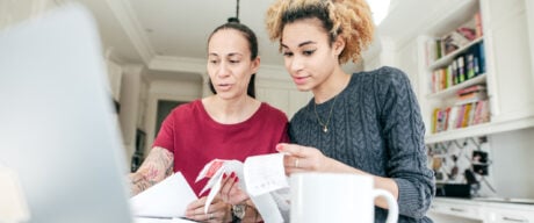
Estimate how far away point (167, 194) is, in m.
0.822
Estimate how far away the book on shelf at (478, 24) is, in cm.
311.9
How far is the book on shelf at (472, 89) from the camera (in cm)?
324.0
